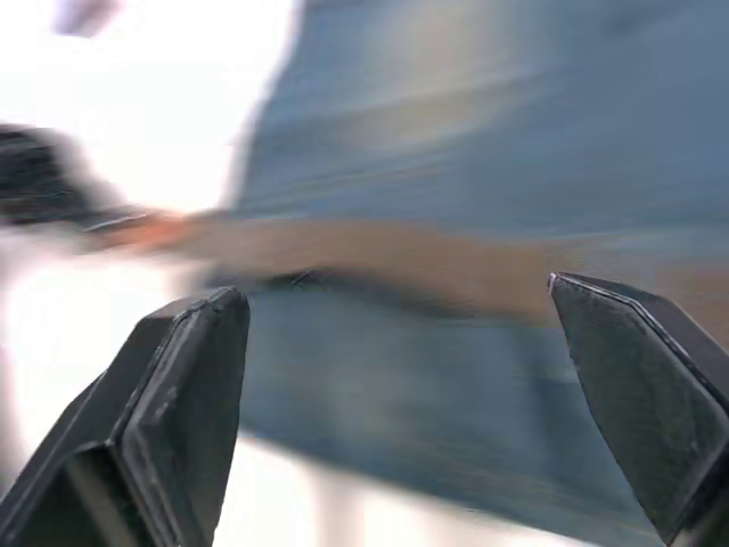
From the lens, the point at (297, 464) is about 8 inches away.
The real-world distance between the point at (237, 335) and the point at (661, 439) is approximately 3 inches.
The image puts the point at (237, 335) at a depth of 4 inches.
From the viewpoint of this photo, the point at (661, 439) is 3 inches away.
